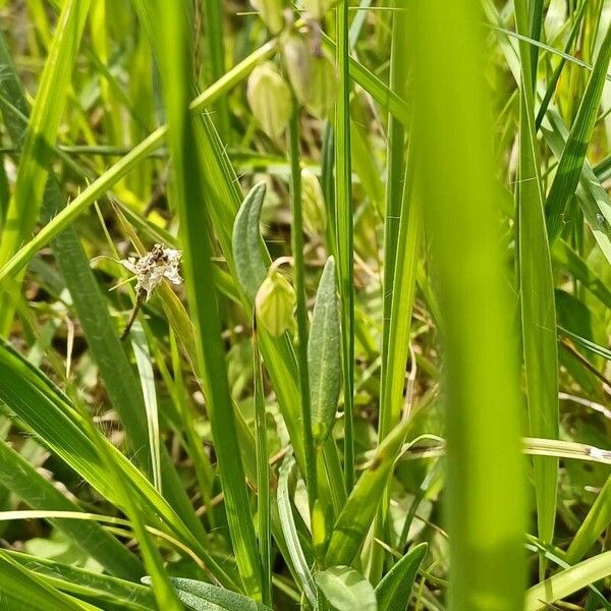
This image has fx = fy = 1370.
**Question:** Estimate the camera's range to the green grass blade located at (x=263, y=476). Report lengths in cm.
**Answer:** 18.9 centimetres

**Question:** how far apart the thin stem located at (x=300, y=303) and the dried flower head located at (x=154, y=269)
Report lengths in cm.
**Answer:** 4.2 centimetres

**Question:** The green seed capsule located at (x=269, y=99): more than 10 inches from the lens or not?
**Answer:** No

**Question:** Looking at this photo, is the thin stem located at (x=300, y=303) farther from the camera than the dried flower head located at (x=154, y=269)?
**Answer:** No

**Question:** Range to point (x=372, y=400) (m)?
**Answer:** 0.266 metres

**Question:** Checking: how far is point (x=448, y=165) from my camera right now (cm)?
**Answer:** 11.2 centimetres

